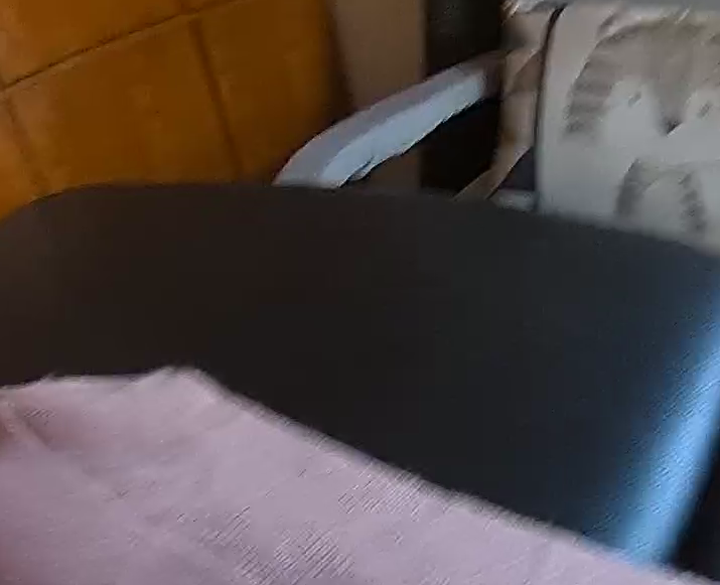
I need to know which of the surface at 242,392 and the surface at 500,79 is farther from the camera. Use a full sentence.
Comparing the surface at 242,392 with the surface at 500,79, the object at greater depth is the surface at 500,79.
Who's farther from the camera here, the surface at 452,228 or the surface at 697,339? Use a full sentence.
Of the pair the surface at 452,228 and the surface at 697,339, the one farther out is the surface at 452,228.
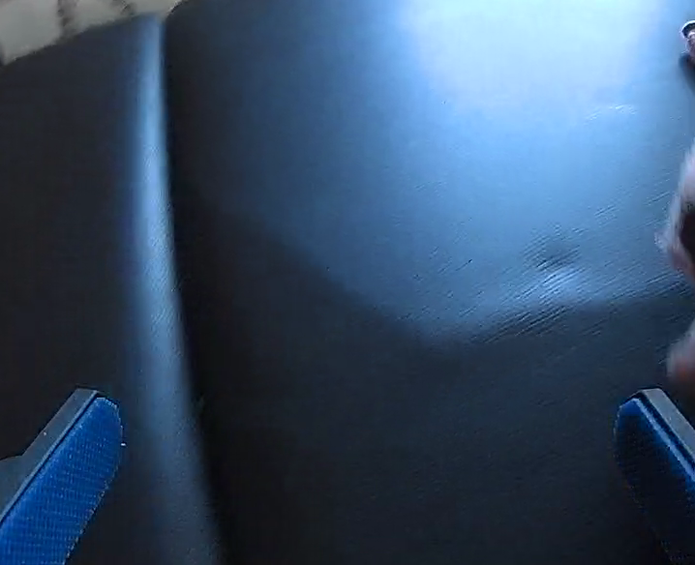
I need to know which of the surface at 465,79 and the surface at 295,507 is farther from the camera. Use a full sentence.
Comparing the surface at 465,79 with the surface at 295,507, the object at greater depth is the surface at 465,79.
Who's farther from the camera here, the surface at 648,336 or the surface at 382,259? Use a full sentence.
Of the pair the surface at 648,336 and the surface at 382,259, the one farther out is the surface at 382,259.
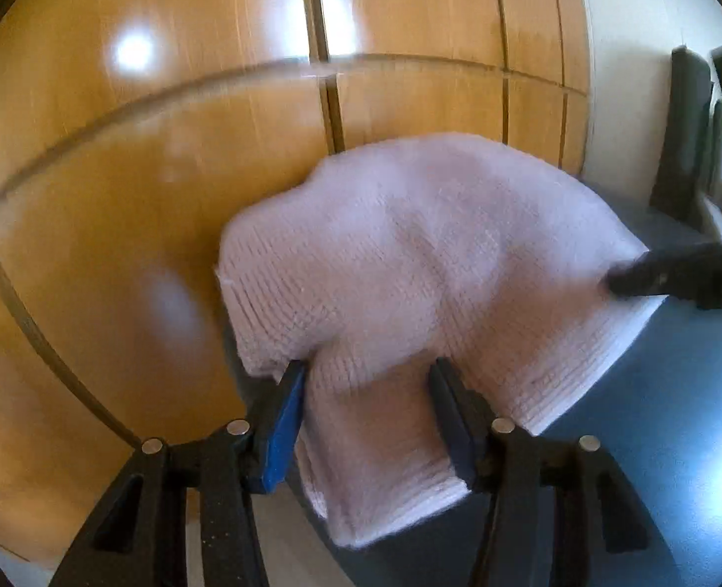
I need to know which of the surface at 124,311 and the surface at 166,71 is farther from the camera. Use a full sentence.
Comparing the surface at 124,311 with the surface at 166,71, the object at greater depth is the surface at 124,311.
Who's farther from the camera here, the surface at 271,413 or the surface at 195,120? Use a full sentence.
Of the pair the surface at 271,413 and the surface at 195,120, the one farther out is the surface at 195,120.
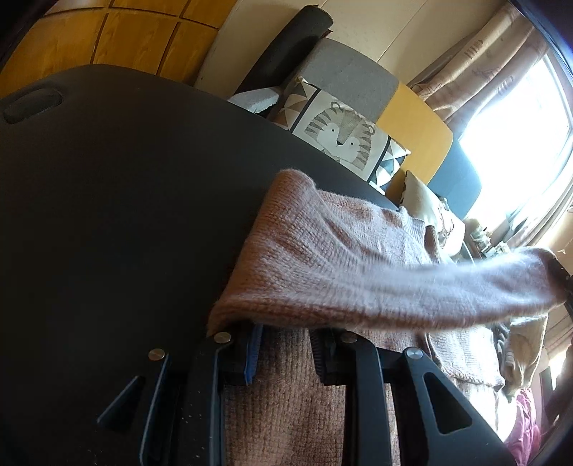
I need to know which of the surface at 176,157 and the surface at 149,267 is farther from the camera. Use a full sentence.
Comparing the surface at 176,157 with the surface at 149,267, the object at greater depth is the surface at 176,157.
Who's farther from the camera here, the surface at 396,128 or the surface at 362,352? Use a full sentence.
Of the pair the surface at 396,128 and the surface at 362,352, the one farther out is the surface at 396,128.
